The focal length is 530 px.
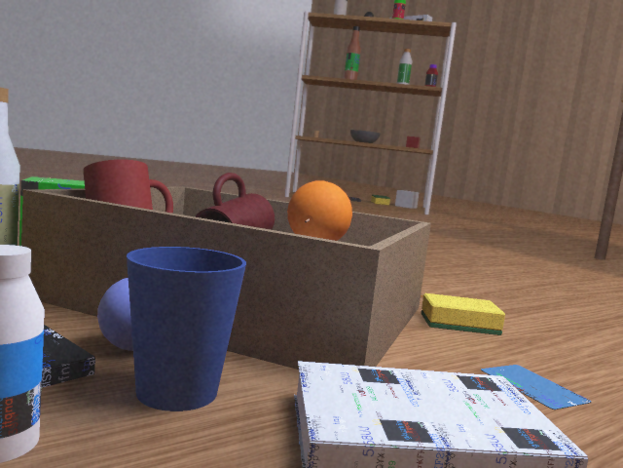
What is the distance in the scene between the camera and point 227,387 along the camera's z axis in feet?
1.391

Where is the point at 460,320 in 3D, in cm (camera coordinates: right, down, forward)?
(18.4, 10.6, 64.6)

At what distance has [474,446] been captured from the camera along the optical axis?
31.8cm

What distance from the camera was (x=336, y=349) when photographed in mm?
460

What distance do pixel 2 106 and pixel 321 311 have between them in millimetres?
482

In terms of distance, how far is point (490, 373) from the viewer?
51.5 centimetres

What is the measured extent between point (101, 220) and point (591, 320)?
685mm

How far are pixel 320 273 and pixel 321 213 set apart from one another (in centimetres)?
17.9

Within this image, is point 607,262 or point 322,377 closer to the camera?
point 322,377

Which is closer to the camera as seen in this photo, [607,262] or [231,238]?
[231,238]

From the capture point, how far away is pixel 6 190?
0.648 m

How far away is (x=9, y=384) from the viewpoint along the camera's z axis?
0.293m

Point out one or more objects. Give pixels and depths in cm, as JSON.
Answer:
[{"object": "card", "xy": [537, 387], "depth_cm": 49.5}, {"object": "sponge", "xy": [462, 314], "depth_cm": 64.5}, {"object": "cup", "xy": [181, 323], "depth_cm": 35.9}]

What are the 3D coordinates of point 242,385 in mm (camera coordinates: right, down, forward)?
(-56, 124, 431)

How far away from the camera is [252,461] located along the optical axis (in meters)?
0.327

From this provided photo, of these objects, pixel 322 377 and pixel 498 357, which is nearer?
pixel 322 377

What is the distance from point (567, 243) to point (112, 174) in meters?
1.626

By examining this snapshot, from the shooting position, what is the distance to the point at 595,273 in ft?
3.975
